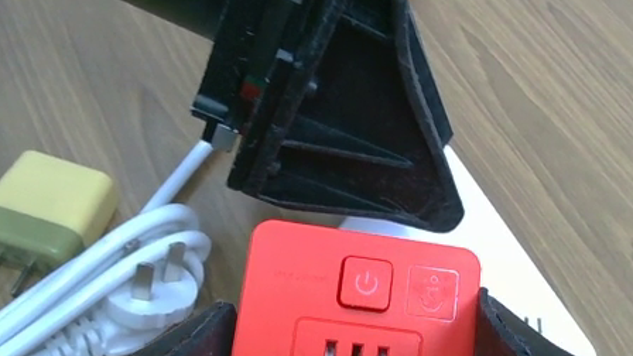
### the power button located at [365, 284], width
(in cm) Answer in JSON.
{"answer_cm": 1.2}

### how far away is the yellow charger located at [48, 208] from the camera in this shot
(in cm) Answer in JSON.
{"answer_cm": 23.3}

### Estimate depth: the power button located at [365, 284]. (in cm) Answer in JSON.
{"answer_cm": 13.8}

